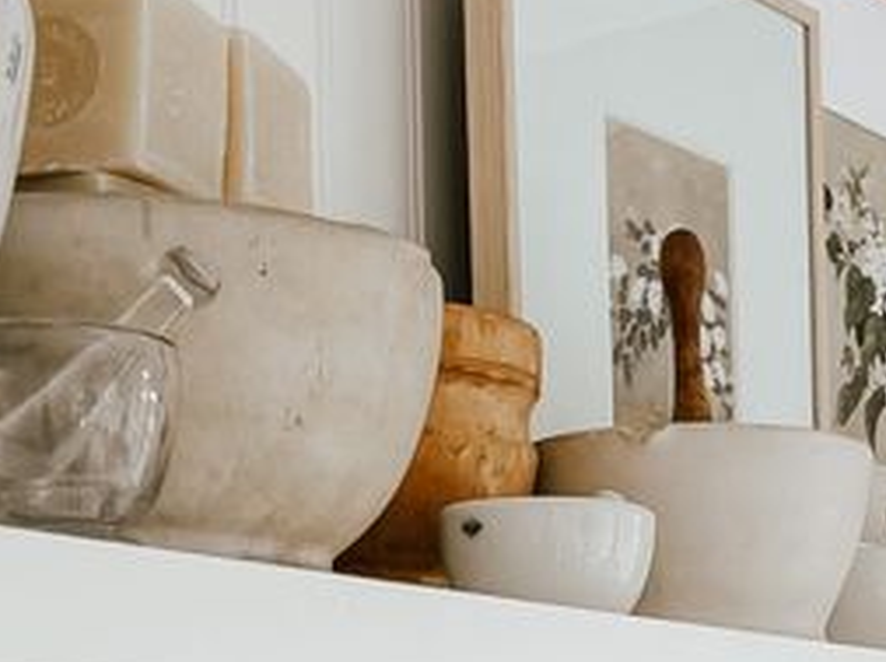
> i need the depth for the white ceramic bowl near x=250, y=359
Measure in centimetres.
I'd estimate 118.2 centimetres.
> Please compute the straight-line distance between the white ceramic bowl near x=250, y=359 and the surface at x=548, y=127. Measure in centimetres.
They're about 42.1 centimetres apart.
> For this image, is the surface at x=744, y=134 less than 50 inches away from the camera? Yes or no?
No.
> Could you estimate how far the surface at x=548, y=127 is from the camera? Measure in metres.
Close to 1.567 metres.
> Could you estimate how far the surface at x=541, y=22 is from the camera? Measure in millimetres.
It's 1568 millimetres away.
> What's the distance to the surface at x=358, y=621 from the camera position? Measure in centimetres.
Depth: 118.2 centimetres.
